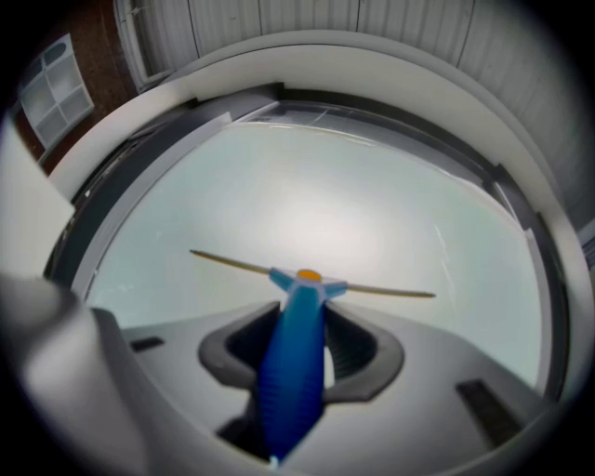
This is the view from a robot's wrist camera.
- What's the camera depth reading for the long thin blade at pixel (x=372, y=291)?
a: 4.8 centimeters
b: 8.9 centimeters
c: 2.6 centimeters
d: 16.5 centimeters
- d
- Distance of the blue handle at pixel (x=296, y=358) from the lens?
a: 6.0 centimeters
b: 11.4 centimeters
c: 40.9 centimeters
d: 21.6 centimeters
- a
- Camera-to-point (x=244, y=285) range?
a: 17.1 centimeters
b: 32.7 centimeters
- a
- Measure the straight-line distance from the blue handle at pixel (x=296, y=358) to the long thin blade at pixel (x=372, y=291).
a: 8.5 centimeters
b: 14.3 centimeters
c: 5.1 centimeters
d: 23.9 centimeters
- b
